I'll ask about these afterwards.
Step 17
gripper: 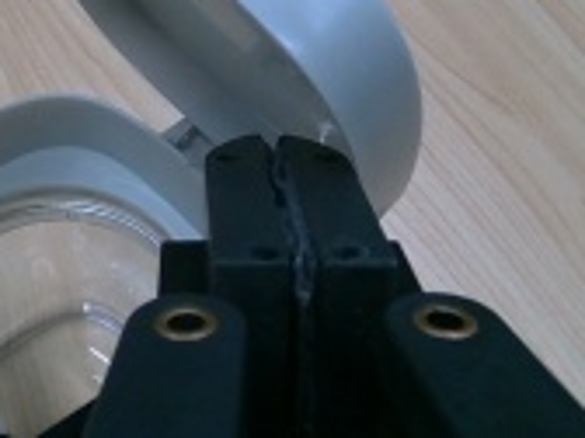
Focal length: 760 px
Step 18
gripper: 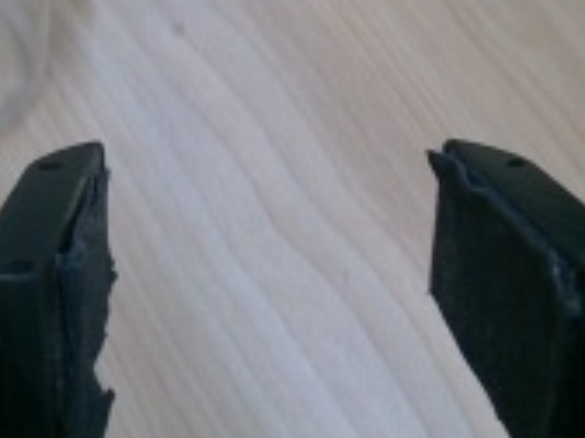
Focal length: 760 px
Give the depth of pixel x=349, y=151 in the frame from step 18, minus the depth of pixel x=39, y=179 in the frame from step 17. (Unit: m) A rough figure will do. 0.08 metres
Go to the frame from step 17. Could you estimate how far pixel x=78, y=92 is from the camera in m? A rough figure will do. ~0.28 metres
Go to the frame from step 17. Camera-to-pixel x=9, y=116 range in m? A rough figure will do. ~0.15 metres
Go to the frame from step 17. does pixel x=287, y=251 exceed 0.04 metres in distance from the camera Yes
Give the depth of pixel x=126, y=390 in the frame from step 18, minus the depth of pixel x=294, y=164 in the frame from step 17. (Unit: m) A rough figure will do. 0.09 metres
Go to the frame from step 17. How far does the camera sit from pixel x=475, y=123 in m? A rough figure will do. ~0.31 metres
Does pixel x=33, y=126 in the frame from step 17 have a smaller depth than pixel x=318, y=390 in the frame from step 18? Yes
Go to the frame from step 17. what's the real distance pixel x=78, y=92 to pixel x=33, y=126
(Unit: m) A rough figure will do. ~0.13 metres
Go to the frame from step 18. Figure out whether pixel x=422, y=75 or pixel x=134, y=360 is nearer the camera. Pixel x=134, y=360
